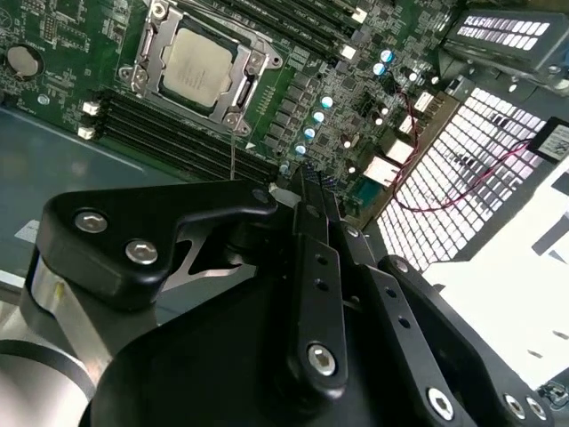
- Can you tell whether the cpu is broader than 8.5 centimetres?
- No.
